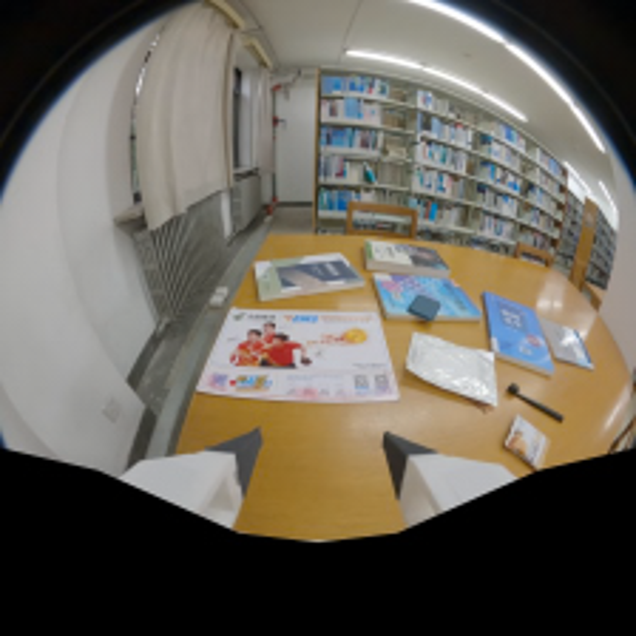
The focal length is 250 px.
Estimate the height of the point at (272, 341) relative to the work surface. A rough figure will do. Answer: 0 mm
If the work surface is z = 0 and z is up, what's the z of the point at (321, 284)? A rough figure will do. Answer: 16 mm
